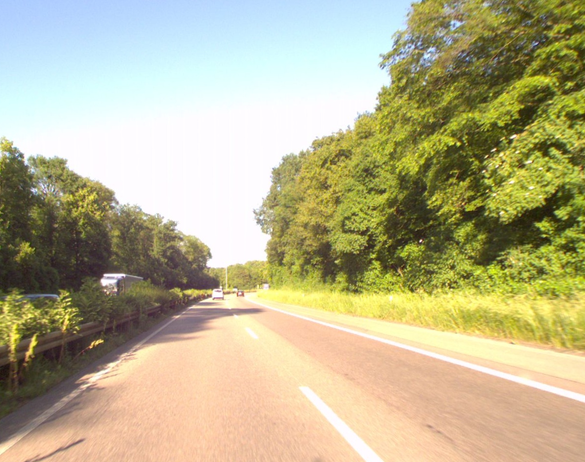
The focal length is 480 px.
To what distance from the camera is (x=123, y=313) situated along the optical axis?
14.7m

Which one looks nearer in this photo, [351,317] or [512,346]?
[512,346]

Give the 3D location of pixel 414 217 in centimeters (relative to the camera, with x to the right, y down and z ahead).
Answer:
(651, -61, 2878)

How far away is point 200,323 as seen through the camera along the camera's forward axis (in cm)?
2163

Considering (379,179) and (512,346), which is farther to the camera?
(379,179)

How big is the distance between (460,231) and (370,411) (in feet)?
65.4

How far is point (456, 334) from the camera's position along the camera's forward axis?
52.6 ft

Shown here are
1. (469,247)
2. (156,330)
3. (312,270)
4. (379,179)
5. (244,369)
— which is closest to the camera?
(244,369)

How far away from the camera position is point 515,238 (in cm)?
2291

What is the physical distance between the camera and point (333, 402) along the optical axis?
6.39 m

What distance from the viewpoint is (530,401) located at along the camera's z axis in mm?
6760

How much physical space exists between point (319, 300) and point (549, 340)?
2571 cm

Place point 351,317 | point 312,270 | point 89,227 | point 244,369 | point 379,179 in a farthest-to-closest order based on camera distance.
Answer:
point 89,227
point 312,270
point 379,179
point 351,317
point 244,369

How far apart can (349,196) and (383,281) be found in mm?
6289

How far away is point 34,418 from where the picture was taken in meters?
5.08

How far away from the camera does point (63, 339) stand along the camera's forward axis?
357 inches

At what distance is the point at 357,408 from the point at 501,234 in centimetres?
1687

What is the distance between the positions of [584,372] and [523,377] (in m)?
1.39

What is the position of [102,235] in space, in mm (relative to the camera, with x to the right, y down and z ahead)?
(-28263, 476, 66632)

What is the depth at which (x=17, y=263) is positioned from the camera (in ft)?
148

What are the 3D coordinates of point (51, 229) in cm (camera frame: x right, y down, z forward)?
(-3514, -43, 6428)

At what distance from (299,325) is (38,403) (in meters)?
14.7

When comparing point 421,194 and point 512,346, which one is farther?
point 421,194
